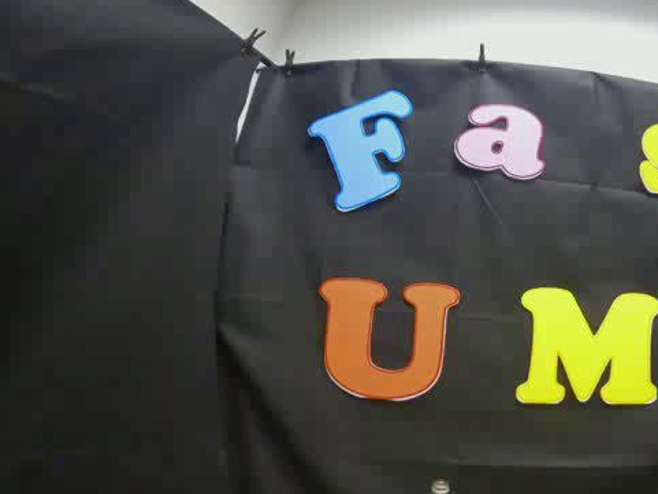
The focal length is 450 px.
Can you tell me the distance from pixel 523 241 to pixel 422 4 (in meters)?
1.035

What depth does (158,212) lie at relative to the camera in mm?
897

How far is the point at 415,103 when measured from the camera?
1.057 m

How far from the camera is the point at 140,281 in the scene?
2.772 feet

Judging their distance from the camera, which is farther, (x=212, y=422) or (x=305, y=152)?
(x=305, y=152)

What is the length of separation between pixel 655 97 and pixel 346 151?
0.839 meters

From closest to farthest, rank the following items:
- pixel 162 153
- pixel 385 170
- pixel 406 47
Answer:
pixel 162 153 → pixel 385 170 → pixel 406 47

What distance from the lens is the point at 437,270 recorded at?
36.26 inches

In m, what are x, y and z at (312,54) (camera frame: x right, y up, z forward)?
(-0.106, 0.708, 1.310)

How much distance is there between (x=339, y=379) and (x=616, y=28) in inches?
56.57

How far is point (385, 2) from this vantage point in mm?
1331

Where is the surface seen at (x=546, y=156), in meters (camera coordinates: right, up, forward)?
(0.490, 0.260, 0.921)

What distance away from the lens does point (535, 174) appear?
0.915 metres

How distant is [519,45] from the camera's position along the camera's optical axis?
43.26 inches

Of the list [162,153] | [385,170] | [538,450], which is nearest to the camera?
[538,450]

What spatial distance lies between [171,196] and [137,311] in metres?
0.281

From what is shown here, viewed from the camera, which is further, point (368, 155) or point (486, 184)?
point (368, 155)

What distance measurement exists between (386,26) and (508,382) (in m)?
1.264

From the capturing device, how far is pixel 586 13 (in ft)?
3.552

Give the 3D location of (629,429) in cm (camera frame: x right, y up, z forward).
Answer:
(61.8, -43.5, 68.3)

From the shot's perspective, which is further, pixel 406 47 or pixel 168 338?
pixel 406 47

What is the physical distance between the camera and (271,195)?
3.527 ft

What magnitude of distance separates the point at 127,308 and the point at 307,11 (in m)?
1.291
